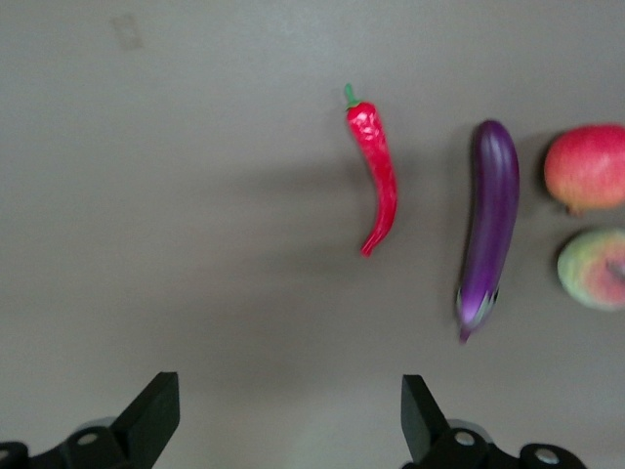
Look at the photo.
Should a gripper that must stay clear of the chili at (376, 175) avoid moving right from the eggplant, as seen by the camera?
no

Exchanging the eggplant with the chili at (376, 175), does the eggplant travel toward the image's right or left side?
left

